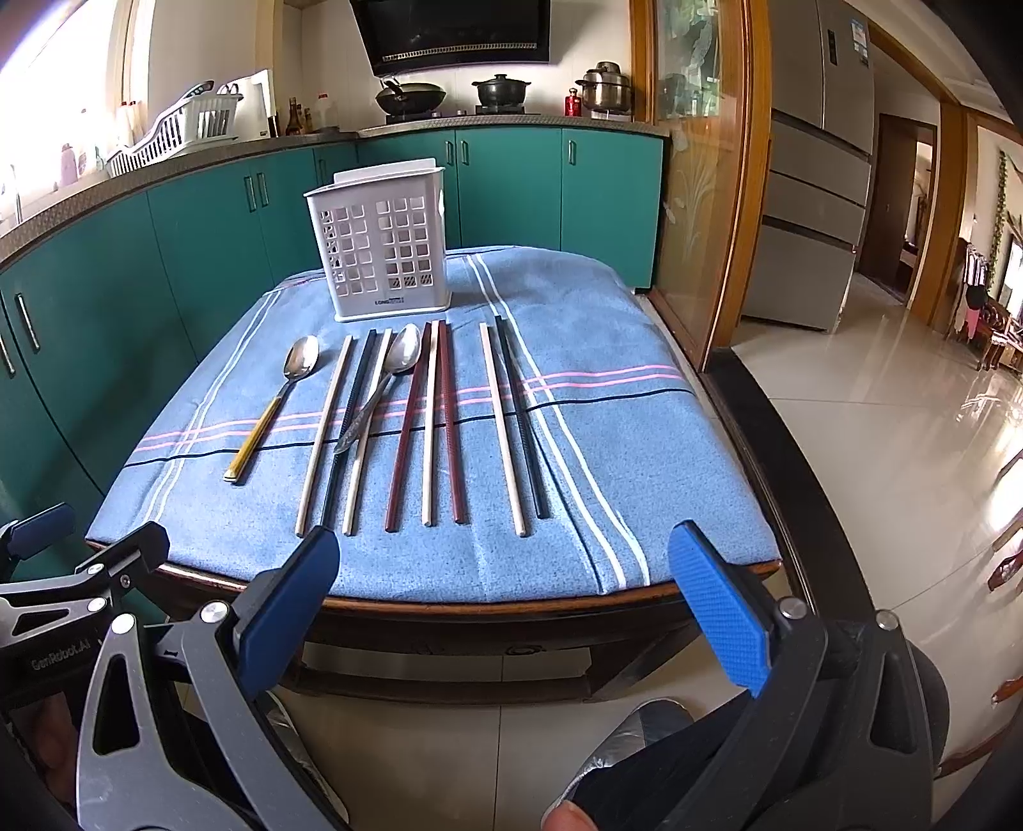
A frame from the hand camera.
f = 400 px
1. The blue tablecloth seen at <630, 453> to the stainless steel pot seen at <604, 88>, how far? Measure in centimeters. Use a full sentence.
The real-world distance between the blue tablecloth seen at <630, 453> and the stainless steel pot seen at <604, 88> is approximately 191.5 cm.
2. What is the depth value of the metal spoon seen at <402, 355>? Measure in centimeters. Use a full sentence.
Seen from the camera, the metal spoon seen at <402, 355> lies at a depth of 33.7 cm.
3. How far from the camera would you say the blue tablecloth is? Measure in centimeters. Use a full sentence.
Along the camera's viewing axis, the blue tablecloth is 25.3 cm out.
